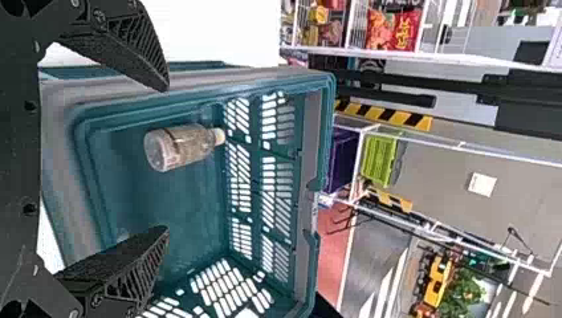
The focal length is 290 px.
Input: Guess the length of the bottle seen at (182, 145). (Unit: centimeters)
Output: 13.7cm
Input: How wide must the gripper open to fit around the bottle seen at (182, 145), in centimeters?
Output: 6.1cm
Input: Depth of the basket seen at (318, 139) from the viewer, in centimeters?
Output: 41.1cm
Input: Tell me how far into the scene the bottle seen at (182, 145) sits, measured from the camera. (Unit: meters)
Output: 0.445m
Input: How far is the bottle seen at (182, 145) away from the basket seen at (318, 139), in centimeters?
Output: 21.0cm
